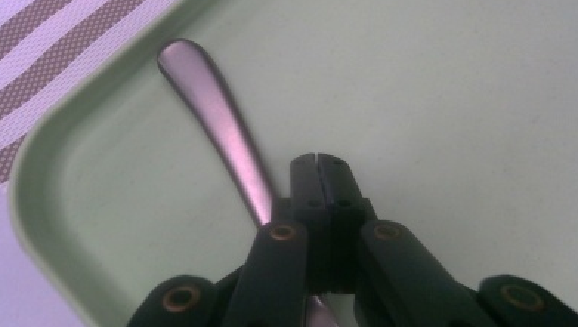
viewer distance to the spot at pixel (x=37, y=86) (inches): 5.0
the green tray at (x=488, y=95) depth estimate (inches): 4.9
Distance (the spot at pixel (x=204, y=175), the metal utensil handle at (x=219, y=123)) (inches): 0.8
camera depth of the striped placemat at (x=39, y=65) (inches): 5.0
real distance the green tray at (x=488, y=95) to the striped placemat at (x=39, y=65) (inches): 7.0
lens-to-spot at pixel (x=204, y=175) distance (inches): 4.6
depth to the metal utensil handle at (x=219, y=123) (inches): 4.6
